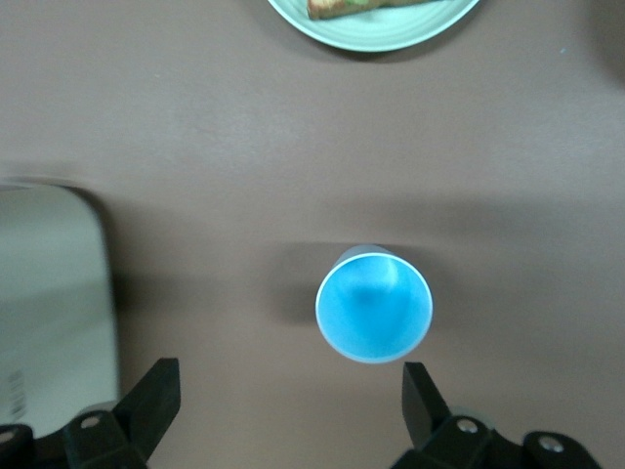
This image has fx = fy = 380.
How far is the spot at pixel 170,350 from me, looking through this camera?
Around 361 millimetres.
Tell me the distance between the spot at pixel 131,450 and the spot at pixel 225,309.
Around 267 millimetres.
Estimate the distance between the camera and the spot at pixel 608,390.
Around 338 millimetres.
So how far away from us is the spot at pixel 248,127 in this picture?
Around 318 millimetres.
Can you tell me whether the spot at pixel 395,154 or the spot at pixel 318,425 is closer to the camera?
The spot at pixel 395,154.
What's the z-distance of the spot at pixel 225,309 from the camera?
Around 349 millimetres.
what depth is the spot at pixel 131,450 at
Around 86 millimetres.
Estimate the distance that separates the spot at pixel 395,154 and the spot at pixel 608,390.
Around 287 millimetres.
